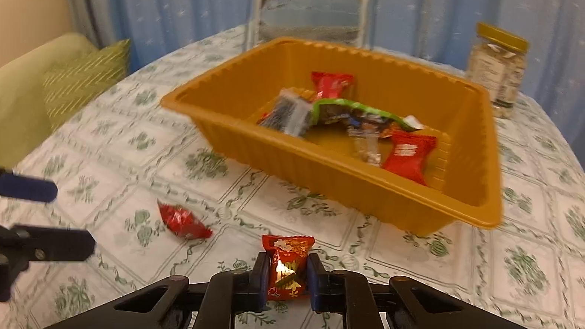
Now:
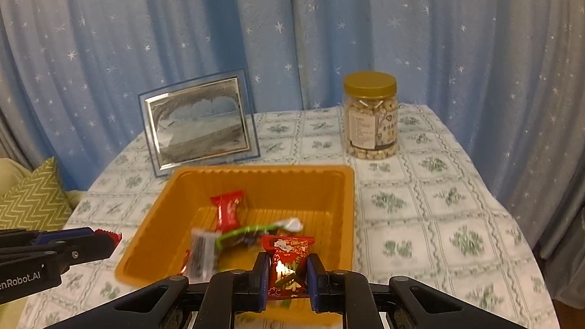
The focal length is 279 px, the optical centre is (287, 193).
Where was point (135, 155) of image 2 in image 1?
[223, 41]
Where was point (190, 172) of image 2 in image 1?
[294, 42]
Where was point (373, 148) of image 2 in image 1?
[492, 100]
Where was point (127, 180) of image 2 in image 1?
[207, 56]
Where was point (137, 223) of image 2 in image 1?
hidden
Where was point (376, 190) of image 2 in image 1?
hidden
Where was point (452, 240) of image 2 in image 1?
[566, 215]
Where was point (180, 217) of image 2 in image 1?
[267, 84]
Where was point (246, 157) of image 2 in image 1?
hidden
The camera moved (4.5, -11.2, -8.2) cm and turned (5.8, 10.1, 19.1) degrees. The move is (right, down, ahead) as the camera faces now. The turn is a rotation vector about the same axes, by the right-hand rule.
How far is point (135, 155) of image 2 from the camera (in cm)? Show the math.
Same point in image 1: (223, 41)
Lens distortion: too large to triangulate
Depth ~ 61.8 cm
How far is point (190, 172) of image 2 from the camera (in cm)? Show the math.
Same point in image 1: (294, 42)
Lens distortion: too large to triangulate
Depth ~ 41.1 cm
